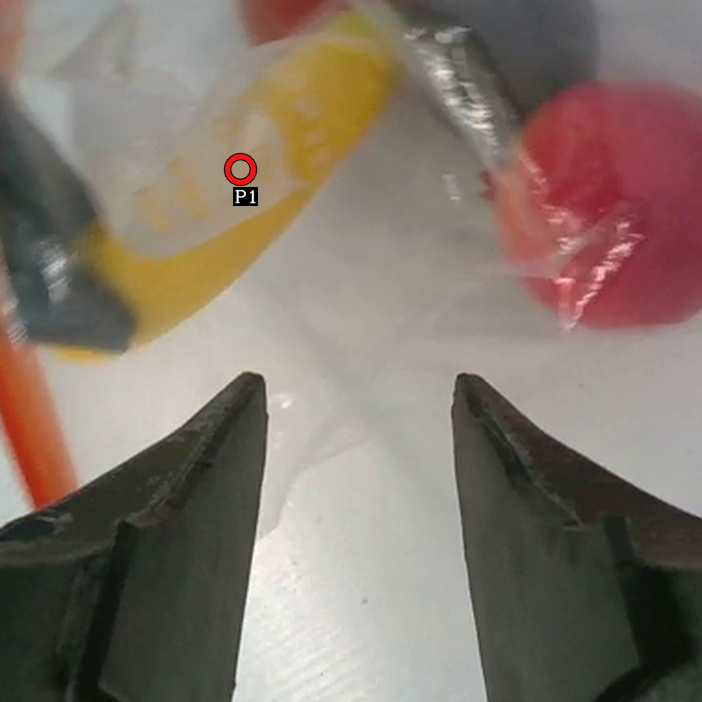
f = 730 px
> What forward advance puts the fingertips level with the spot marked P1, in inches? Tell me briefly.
2.8 inches along the approach axis.
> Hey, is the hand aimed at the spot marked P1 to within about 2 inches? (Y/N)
Y
